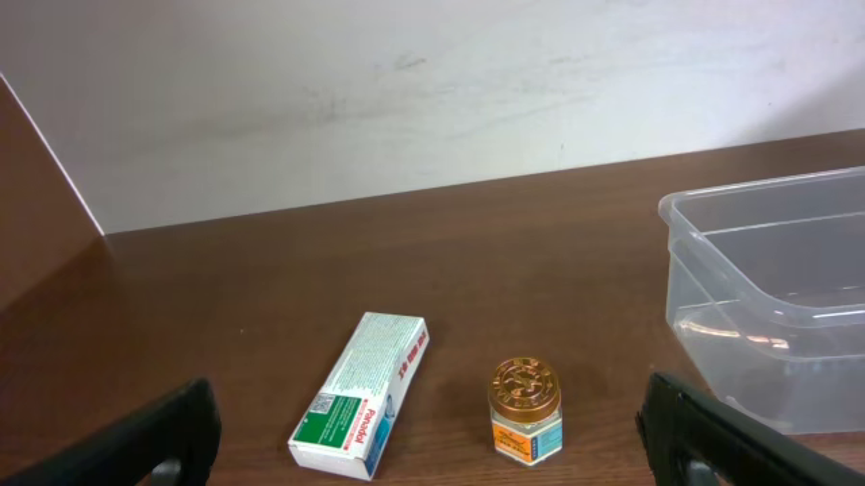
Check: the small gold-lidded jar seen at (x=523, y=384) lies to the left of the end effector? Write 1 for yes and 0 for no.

0

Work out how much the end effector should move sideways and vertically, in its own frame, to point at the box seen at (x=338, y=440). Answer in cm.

left by 5.5 and down by 14.0

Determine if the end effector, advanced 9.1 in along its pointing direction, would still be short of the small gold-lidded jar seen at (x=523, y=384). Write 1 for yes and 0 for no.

0

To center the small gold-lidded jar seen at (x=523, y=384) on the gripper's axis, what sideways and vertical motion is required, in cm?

right by 4.9 and down by 10.3

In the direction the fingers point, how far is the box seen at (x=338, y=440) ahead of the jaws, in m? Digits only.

0.105

